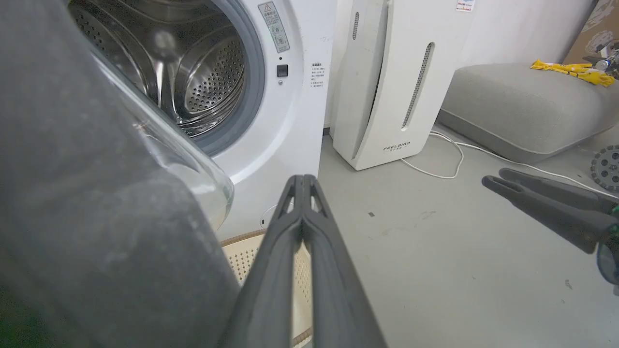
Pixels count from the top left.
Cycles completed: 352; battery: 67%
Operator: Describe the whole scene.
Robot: A front-loading washing machine stands with its door open on the left, next to a tall white appliance with a cable running across a pale grey floor. A grey cushion-like object with something yellow on top is at the upper right. Dark gripper fingers reach in from the bottom, above a cream perforated basket, and another dark gripper is visible on the right.
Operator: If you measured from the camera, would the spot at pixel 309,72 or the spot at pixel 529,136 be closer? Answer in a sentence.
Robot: Of the spot at pixel 309,72 and the spot at pixel 529,136, the lower depth value goes to the spot at pixel 309,72.
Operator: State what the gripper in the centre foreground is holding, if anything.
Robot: It doesn't appear to be holding anything; its dark fingers look closed and empty.
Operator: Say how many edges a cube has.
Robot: A cube has 12 edges.
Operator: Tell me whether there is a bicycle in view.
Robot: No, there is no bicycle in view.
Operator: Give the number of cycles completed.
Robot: 352 cycles
